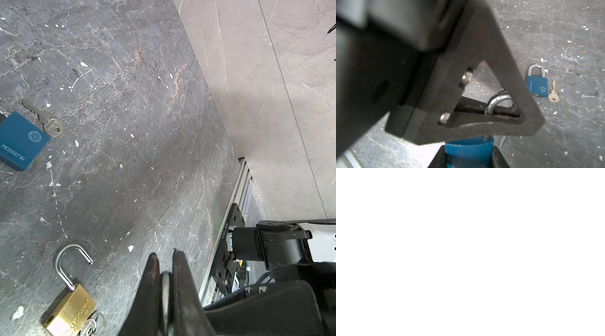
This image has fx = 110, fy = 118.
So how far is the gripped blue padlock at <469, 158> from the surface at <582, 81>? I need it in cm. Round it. 27 cm
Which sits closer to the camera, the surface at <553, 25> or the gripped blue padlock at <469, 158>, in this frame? The gripped blue padlock at <469, 158>
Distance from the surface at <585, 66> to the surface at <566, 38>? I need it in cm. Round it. 7 cm
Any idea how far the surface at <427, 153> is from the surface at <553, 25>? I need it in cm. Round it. 38 cm
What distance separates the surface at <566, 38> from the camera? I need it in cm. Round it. 25 cm
